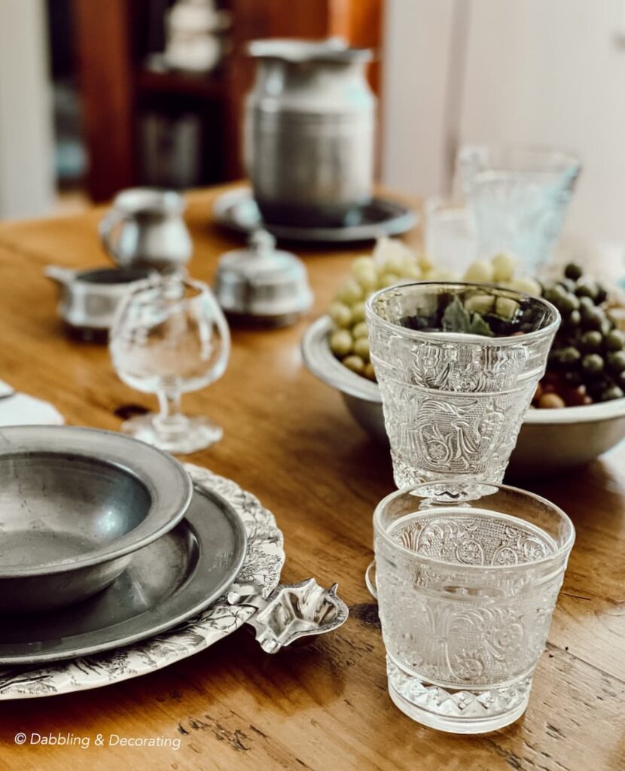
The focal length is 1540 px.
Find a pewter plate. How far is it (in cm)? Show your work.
Pixel: (365, 229)
Opposite edges: (212, 215), (413, 226)
Size in pixels = √((413 − 212)² + (226 − 215)²) = 201 px
Physical size ≈ 19.5 cm
Depth = focal length × physical size ÷ size in pixels = 1540 × 19.5 ÷ 201 = 149.4 cm
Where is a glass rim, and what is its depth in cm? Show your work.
Pixel: (470, 567)
Opposite edges: (373, 522), (573, 537)
Size in pixels = √((573 − 373)² + (537 − 522)²) = 201 px
Physical size ≈ 8.7 cm
Depth = focal length × physical size ÷ size in pixels = 1540 × 8.7 ÷ 201 = 66.7 cm
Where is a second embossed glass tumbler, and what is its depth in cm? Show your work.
Pixel: (455, 376)
Opposite edges: (438, 480), (472, 284)
Size in pixels = √((472 − 438)² + (480 − 284)²) = 199 px
Physical size ≈ 9.8 cm
Depth = focal length × physical size ÷ size in pixels = 1540 × 9.8 ÷ 199 = 75.8 cm
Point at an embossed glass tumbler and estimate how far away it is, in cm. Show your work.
Pixel: (466, 601)
Opposite edges: (455, 732), (480, 485)
Size in pixels = √((480 − 455)² + (732 − 485)²) = 248 px
Physical size ≈ 10.8 cm
Depth = focal length × physical size ÷ size in pixels = 1540 × 10.8 ÷ 248 = 67.1 cm
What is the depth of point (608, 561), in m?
0.807
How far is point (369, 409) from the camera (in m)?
0.885
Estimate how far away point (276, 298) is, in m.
1.184
